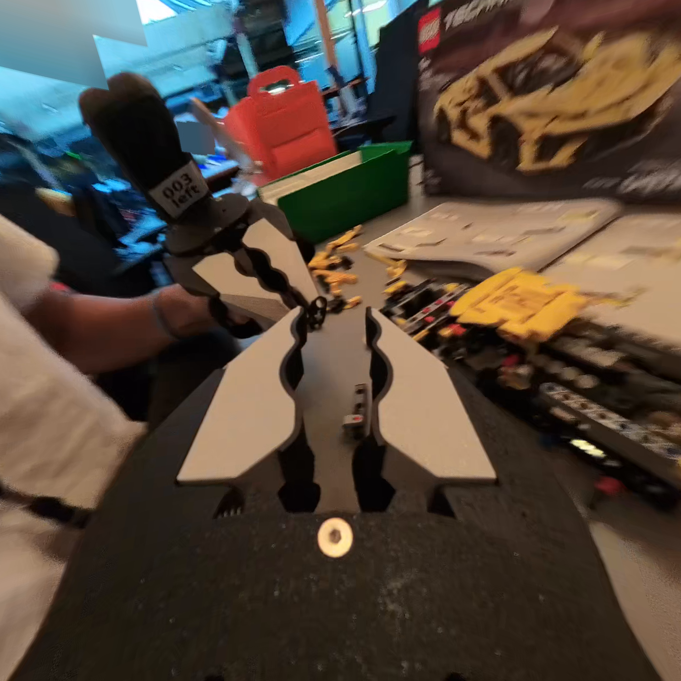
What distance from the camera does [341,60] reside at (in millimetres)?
4272

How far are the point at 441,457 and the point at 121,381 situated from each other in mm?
446

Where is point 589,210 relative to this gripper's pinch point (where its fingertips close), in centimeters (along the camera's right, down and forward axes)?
(28.8, -13.5, 17.7)

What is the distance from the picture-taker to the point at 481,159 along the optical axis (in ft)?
1.530

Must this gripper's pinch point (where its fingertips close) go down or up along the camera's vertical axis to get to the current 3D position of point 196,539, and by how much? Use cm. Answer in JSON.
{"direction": "down", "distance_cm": 5.0}

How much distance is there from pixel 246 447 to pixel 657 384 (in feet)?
0.718

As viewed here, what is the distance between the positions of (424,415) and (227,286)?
5.87 inches

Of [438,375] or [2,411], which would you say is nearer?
[438,375]

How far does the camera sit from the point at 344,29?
13.601 feet

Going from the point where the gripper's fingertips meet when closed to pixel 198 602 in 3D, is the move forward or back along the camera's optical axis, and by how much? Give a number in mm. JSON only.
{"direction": "back", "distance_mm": 110}

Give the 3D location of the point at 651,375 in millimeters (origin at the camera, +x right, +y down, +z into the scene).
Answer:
(183, 21, 169)

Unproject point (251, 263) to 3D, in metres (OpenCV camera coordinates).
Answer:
(-0.066, -0.058, 0.212)

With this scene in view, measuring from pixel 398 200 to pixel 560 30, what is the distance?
0.297 m

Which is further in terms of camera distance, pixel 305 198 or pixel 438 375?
pixel 305 198

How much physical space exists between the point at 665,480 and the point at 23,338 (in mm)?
388

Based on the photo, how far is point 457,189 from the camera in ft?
1.726

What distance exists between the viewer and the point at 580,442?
15.8 centimetres

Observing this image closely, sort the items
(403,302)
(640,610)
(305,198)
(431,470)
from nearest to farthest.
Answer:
(431,470), (640,610), (403,302), (305,198)

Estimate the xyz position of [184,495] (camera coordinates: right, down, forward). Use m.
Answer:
(-0.033, 0.032, 0.060)

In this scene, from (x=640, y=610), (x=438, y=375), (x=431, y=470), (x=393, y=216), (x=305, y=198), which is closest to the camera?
(x=431, y=470)

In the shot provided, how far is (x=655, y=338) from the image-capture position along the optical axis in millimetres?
162

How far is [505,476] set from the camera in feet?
0.206

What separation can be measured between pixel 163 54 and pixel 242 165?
577.3 centimetres

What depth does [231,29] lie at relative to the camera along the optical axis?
15.560ft

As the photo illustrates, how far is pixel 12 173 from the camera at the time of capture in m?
4.236

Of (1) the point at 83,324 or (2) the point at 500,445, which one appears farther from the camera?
(1) the point at 83,324

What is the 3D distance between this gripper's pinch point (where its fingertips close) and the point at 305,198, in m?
0.420
